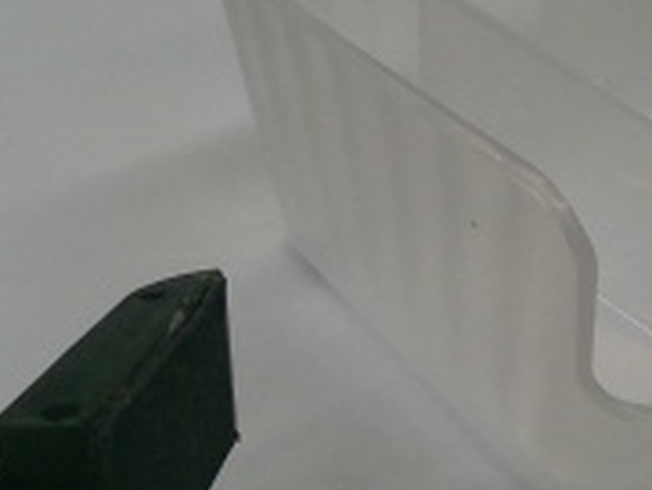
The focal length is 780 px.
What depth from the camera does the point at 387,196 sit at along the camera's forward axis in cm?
15.5

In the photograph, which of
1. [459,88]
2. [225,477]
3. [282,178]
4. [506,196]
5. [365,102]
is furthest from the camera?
[459,88]

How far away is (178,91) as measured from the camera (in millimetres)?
295

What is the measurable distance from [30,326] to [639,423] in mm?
159

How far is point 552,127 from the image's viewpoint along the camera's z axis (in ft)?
0.648

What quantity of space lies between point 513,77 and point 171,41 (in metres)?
0.164

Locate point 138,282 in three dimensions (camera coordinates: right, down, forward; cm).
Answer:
(-5.1, 1.1, 22.5)

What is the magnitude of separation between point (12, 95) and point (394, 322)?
0.183 meters

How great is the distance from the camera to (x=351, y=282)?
0.200 metres

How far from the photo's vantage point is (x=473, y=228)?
0.130 meters

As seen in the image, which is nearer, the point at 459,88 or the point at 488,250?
the point at 488,250

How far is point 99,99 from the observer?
0.963ft

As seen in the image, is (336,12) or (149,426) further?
(336,12)

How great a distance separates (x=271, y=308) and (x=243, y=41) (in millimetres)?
72

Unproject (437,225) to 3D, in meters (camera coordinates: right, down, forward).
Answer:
(0.021, -0.004, 0.141)

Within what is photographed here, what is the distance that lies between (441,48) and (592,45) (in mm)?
59

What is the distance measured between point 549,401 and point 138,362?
0.086 m

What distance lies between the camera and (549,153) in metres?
0.203

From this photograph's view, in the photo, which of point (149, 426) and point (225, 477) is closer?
point (149, 426)

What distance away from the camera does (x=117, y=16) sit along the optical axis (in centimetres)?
33.9

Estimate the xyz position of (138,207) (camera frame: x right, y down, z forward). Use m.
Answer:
(-0.056, -0.011, 0.249)

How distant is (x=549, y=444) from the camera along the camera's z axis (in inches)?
5.87

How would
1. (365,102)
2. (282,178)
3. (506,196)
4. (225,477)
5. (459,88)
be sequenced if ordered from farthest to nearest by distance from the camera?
1. (459,88)
2. (282,178)
3. (225,477)
4. (365,102)
5. (506,196)
